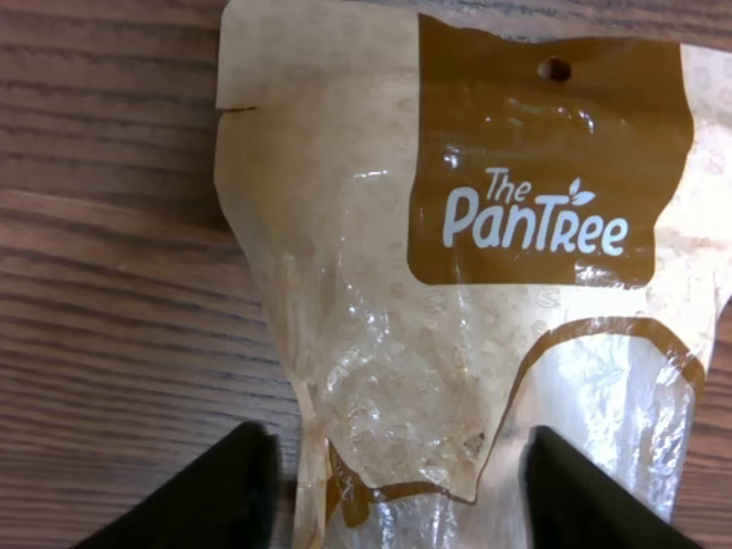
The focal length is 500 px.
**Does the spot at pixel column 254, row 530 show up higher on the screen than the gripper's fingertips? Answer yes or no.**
No.

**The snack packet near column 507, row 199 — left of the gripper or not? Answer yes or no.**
No.

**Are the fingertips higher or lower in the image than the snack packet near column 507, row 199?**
Lower.

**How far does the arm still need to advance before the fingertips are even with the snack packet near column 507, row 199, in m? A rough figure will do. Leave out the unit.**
0.04

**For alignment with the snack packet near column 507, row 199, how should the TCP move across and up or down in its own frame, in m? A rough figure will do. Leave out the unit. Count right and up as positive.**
(0.03, 0.04)

